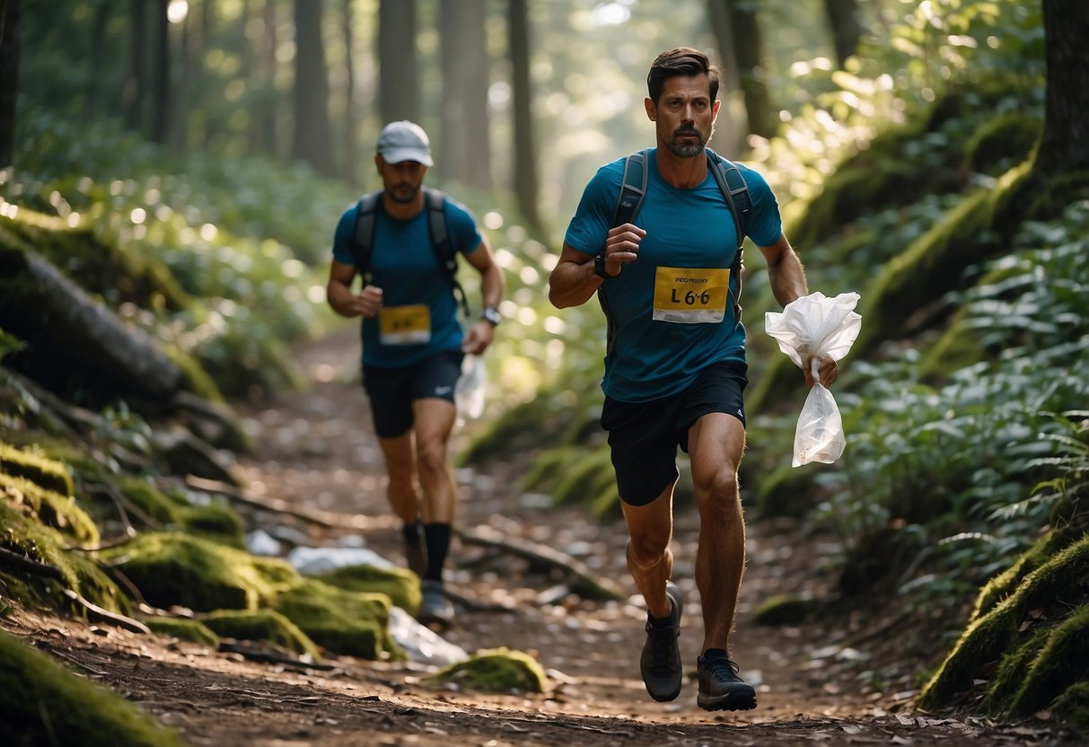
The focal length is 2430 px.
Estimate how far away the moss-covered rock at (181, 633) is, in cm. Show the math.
Edge pixels: (144, 621), (219, 638)
Physical size ≈ 36.7 cm
Apparent size = √((219 − 144)² + (638 − 621)²) = 77 px
Distance from the camera = focal length × physical size / apparent size = 2430 × 36.7 / 77 = 1158.2 cm
